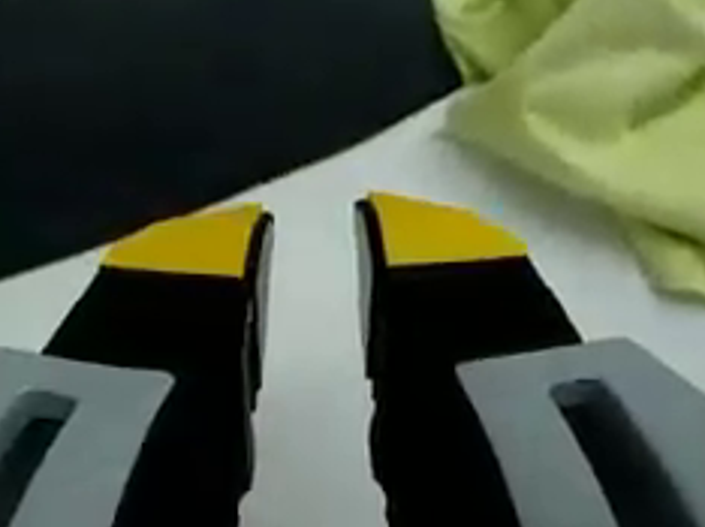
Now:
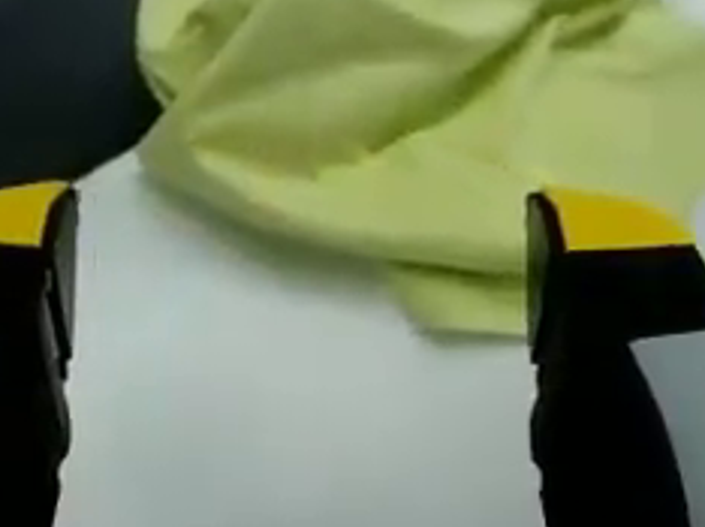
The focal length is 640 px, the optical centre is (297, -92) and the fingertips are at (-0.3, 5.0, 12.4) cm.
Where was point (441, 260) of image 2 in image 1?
[686, 229]
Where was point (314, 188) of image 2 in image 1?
[598, 153]
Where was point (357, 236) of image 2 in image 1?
[631, 198]
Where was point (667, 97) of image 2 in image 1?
out of view
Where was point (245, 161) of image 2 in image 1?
[551, 123]
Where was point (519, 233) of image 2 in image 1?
out of view
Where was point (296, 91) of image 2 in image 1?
[599, 68]
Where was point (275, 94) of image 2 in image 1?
[585, 68]
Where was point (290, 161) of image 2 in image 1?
[580, 127]
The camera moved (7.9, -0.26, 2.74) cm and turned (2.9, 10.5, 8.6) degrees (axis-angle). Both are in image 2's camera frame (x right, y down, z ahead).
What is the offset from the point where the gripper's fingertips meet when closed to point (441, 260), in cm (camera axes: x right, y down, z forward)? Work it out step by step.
Match in image 1: (686, 229)
Lens distortion: too large to triangulate
Estimated depth ≈ 17.1 cm
Right of the camera ≈ 4.4 cm
Down from the camera ≈ 10.8 cm
Offset = (right, down, depth) - fingertips = (4.4, 10.8, 17.1) - (-0.3, 5.0, 12.4) = (4.7, 5.8, 4.7) cm
If I closed now, would that point be between the fingertips? no
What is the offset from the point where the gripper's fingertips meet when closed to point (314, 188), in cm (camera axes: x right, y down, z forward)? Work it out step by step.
Match in image 1: (598, 153)
Lens distortion: too large to triangulate
Estimated depth ≈ 18.8 cm
Right of the camera ≈ 0.5 cm
Down from the camera ≈ 8.8 cm
Offset = (right, down, depth) - fingertips = (0.5, 8.8, 18.8) - (-0.3, 5.0, 12.4) = (0.8, 3.8, 6.4) cm
If I closed now, would that point be between the fingertips? no
